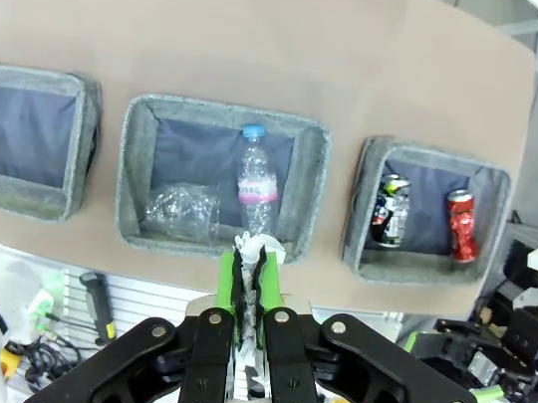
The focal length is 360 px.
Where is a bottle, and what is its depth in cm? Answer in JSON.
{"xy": [256, 176], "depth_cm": 52.4}
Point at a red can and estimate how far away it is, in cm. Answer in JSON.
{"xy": [459, 199], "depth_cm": 54.8}
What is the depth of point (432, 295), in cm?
63.3
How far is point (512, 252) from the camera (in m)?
1.440
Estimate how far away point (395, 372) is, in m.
0.081
